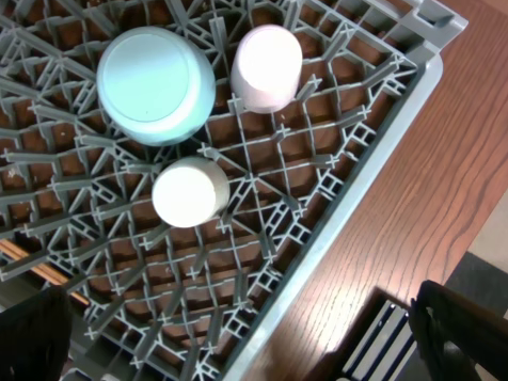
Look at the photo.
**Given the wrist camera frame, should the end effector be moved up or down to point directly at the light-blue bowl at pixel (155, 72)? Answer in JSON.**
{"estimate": "up"}

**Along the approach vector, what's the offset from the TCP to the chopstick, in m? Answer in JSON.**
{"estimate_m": 0.270}

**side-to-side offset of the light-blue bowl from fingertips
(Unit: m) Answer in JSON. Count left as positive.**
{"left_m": 0.076}

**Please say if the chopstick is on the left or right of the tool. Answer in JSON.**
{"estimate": "left"}

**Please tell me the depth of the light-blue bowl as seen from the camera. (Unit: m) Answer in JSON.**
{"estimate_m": 0.318}

